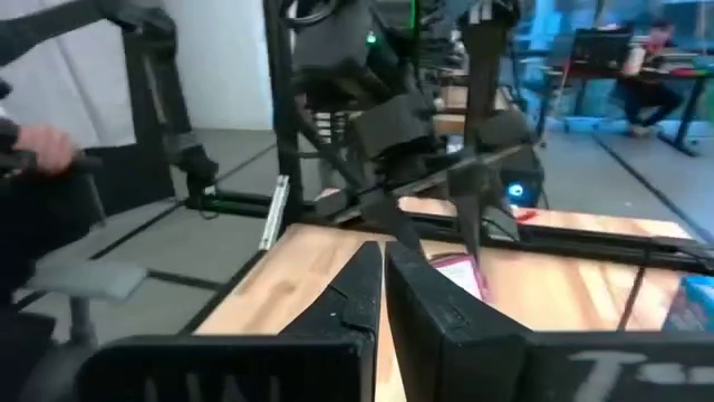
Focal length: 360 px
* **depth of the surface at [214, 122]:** 4.8 m
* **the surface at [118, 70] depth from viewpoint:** 2.7 m
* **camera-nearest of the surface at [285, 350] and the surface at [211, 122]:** The surface at [285, 350]
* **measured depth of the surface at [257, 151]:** 4.1 m
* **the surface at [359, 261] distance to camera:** 0.1 m
